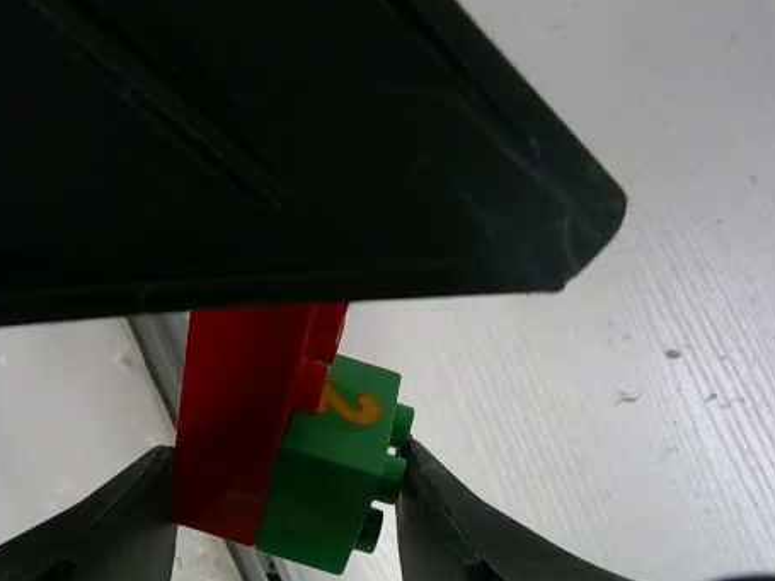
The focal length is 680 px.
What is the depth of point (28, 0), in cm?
5.8
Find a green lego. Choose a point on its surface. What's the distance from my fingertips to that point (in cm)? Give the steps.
Where the fingertips would meet: at (287, 458), depth ≈ 14.9 cm
Green lego: at (336, 464), depth ≈ 12.1 cm
Forward = object depth - fingertip depth = 12.1 - 14.9 = -2.8 cm
Right of the fingertips ≈ 1.0 cm
Down from the fingertips ≈ -0.3 cm
Distance = sqrt(forward^2 + right^2 + down^2) = sqrt((-2.8)^2 + 1.0^2 + (-0.3)^2) = 3.0 cm
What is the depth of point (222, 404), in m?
0.119
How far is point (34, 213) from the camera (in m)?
0.066
